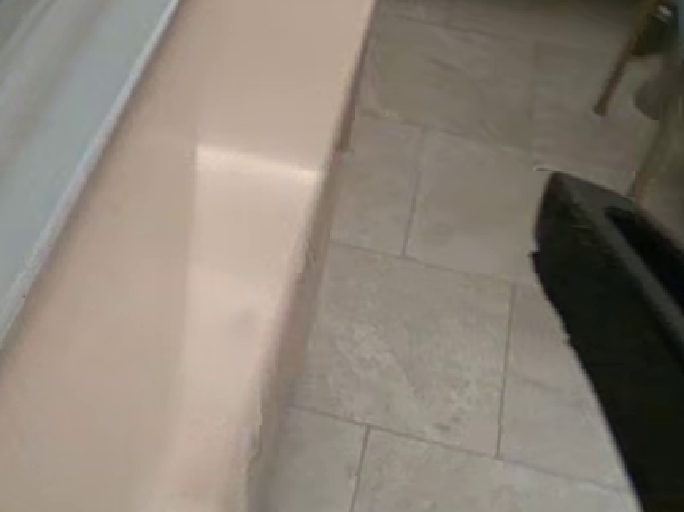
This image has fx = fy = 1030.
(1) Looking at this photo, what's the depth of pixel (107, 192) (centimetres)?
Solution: Seen from the camera, pixel (107, 192) lies at a depth of 47.9 cm.
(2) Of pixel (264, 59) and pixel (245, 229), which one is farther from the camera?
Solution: In this photo, of pixel (245, 229) and pixel (264, 59), the more distant one is pixel (264, 59).
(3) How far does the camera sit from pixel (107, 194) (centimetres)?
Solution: Pixel (107, 194) is at a depth of 47.9 cm.
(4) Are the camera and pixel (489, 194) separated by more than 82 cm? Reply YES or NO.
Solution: YES
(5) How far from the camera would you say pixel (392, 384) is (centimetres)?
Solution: From the look of it, pixel (392, 384) is 161.6 cm from the camera.
